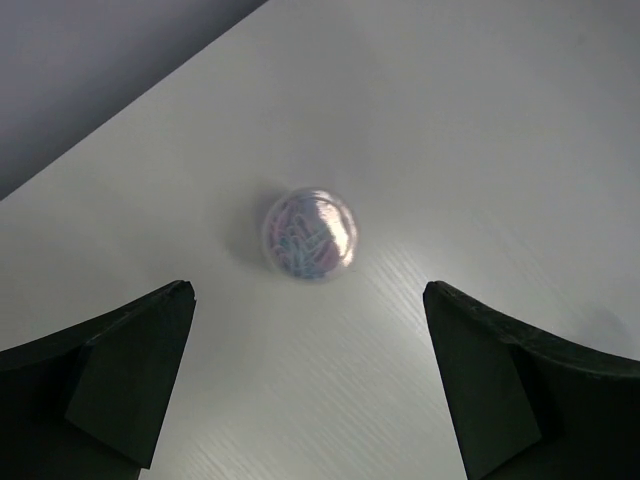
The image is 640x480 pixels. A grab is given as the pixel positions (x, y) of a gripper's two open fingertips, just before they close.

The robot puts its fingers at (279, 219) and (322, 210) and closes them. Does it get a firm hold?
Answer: No

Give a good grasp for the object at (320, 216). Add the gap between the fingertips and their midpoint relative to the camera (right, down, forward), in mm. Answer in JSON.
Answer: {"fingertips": [[275, 189], [336, 289]], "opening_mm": 82, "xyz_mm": [-11, -4, 272]}

